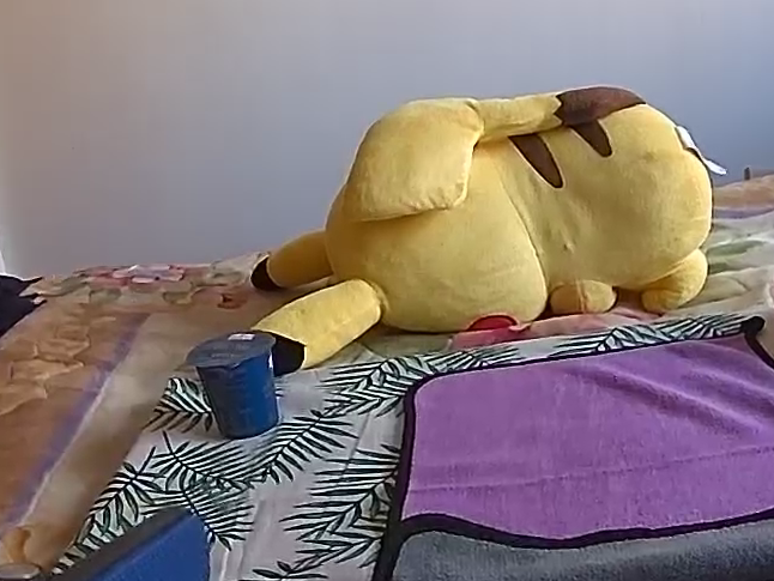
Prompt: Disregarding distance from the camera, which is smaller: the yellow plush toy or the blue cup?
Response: the blue cup

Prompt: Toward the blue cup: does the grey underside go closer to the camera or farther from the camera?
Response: farther

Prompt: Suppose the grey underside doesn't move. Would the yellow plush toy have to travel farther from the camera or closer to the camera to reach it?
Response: closer

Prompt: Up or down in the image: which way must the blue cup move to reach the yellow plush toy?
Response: up

